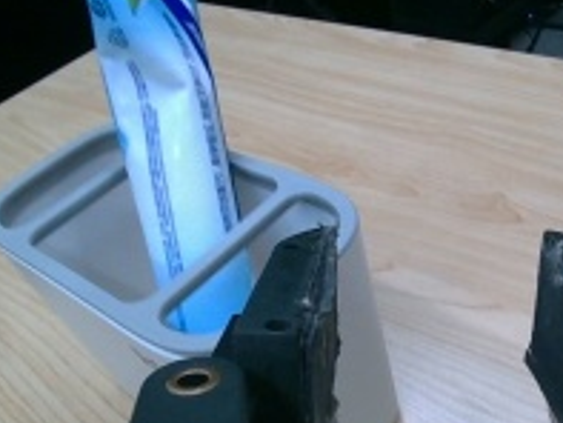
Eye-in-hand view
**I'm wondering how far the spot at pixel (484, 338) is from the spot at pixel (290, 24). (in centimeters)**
approx. 40.1 cm

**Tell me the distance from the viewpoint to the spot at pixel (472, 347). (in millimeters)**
approx. 277 mm

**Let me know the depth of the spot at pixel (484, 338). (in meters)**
approx. 0.279 m

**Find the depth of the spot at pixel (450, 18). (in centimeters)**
approx. 162.6 cm

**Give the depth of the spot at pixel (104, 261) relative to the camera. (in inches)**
approx. 10.2 in

